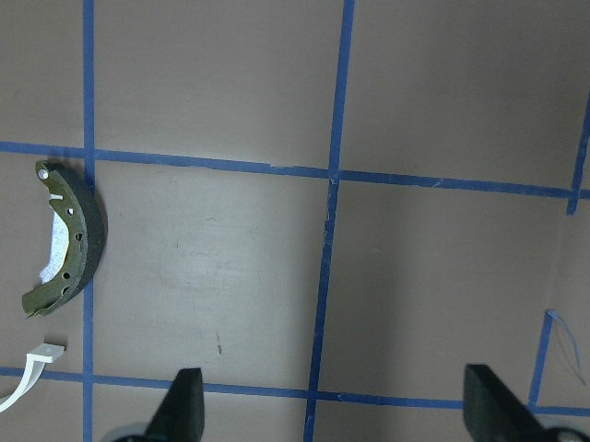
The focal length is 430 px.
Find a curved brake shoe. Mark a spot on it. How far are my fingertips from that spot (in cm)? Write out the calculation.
Where the fingertips would meet: pixel (330, 375), depth ≈ 16.0 cm
Curved brake shoe: pixel (78, 230), depth ≈ 40.8 cm
Forward = object depth - fingertip depth = 40.8 - 16.0 = 24.8 cm
Right of the fingertips ≈ -22.1 cm
Down from the fingertips ≈ -5.0 cm
Total distance = √(forward² + right² + down²) = √(24.8² + (-22.1)² + (-5.0)²) = 33.6 cm
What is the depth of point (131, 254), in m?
0.43
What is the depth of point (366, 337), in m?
0.45
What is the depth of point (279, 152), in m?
0.42
